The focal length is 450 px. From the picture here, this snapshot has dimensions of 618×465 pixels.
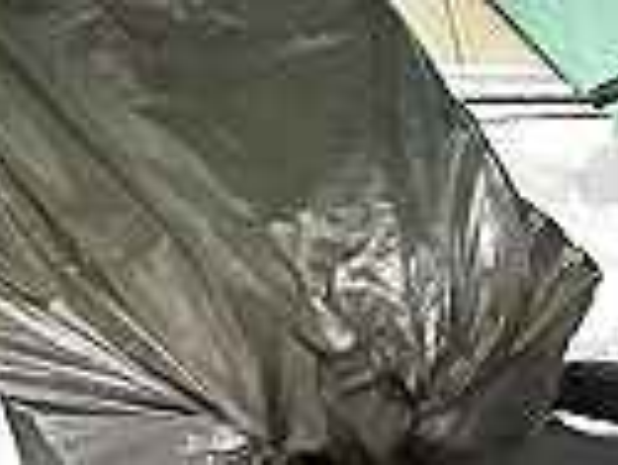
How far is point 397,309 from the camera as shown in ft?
0.449

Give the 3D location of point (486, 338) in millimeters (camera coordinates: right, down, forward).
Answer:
(56, 34, 149)

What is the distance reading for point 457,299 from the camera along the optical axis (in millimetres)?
145

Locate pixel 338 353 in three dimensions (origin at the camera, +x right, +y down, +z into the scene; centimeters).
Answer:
(0.8, 3.6, 13.4)

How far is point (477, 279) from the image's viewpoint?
14.7 centimetres

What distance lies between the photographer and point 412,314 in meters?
0.138

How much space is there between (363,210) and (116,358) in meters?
0.091

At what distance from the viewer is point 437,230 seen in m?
0.145

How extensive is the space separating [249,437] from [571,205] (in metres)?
1.345

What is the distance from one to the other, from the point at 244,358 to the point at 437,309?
60 millimetres

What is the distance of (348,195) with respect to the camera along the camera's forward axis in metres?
0.140

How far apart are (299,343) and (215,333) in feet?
0.084

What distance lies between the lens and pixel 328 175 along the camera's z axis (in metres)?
0.141

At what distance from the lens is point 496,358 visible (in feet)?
0.494
